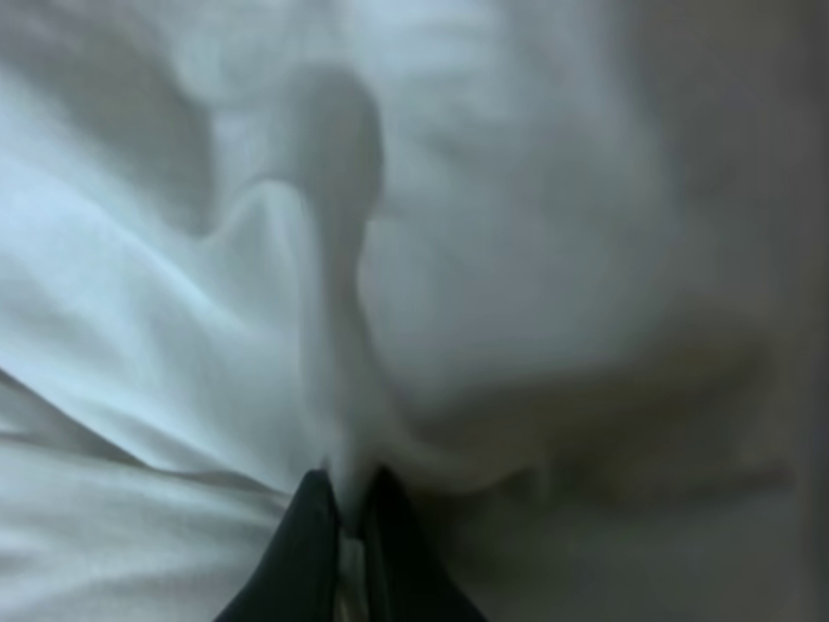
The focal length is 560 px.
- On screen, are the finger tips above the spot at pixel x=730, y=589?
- yes
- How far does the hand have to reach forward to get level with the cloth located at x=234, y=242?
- 3.4 cm
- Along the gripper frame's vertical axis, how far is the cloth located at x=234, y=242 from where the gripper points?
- up: 3.7 cm
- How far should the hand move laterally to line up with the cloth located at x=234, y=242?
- left: 2.3 cm
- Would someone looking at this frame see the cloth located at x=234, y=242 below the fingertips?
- no
